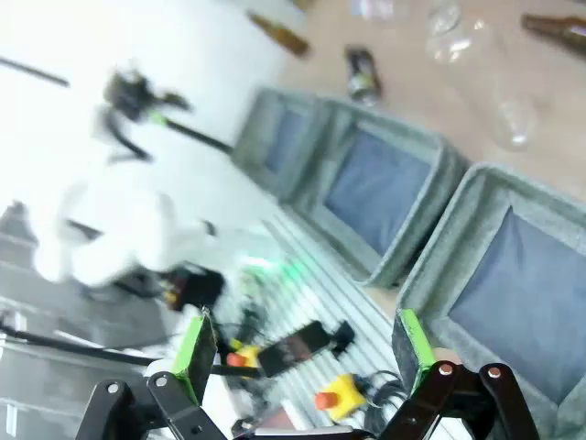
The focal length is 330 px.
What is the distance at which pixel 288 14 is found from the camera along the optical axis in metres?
1.102

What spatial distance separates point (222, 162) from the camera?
52.48 inches

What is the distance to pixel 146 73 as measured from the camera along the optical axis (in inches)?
40.46

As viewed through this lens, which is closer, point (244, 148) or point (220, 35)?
point (244, 148)

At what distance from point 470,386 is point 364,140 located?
1.770ft

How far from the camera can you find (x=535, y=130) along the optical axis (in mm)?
351

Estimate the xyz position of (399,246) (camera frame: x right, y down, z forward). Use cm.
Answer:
(13.2, 2.4, 40.0)

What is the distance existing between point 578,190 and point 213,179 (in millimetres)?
1283

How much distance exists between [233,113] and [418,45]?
837 mm

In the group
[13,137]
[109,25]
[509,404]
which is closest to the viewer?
[509,404]

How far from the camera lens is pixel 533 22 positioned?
13.00 inches

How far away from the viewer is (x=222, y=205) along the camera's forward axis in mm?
1486

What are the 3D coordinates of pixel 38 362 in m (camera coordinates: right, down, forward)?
(-1.665, 0.889, 1.599)

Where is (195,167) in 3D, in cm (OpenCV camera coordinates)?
(-39.9, -24.1, 131.1)

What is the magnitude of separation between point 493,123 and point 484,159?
0.056 meters

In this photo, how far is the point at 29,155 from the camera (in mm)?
1093

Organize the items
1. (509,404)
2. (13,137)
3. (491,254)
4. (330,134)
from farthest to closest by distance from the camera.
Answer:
(13,137) → (330,134) → (491,254) → (509,404)

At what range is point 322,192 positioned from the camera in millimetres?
645

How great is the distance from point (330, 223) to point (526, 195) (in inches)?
13.87

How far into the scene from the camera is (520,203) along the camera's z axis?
1.116 ft

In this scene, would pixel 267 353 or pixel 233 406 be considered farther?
pixel 233 406

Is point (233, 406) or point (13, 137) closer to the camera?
point (233, 406)

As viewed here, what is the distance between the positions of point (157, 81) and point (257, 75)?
1.246 ft
